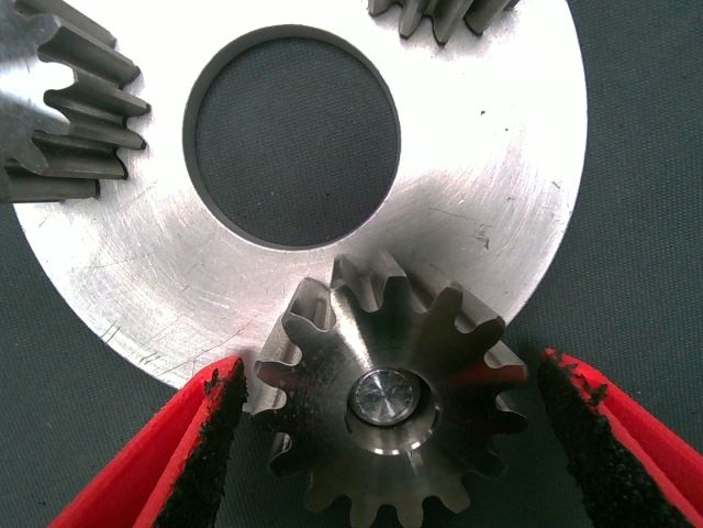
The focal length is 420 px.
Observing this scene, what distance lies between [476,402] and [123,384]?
3.58 inches

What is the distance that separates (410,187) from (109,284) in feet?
0.25

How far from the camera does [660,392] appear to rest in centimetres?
11.8

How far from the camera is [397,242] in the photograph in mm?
104

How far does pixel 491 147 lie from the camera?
0.329ft

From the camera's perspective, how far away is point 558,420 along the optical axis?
3.59 inches

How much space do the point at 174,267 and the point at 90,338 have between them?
0.105ft

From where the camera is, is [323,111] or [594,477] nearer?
[594,477]

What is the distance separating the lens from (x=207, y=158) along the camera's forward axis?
0.10m

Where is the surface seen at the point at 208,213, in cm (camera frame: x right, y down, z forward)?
(-3.6, -1.1, 10.1)

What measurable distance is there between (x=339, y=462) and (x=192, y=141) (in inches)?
3.15

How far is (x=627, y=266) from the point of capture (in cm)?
11.2

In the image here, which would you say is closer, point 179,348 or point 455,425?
point 455,425

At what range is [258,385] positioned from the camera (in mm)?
81

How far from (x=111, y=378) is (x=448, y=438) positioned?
0.09m

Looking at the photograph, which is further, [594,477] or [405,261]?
[405,261]

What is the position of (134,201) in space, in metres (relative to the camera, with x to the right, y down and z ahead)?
(-0.053, -0.013, 0.099)

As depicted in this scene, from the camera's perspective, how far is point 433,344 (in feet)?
0.25

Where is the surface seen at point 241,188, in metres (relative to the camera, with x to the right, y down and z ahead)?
(-0.029, -0.017, 0.106)

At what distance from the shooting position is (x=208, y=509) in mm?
75

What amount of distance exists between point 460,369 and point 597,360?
0.06 meters
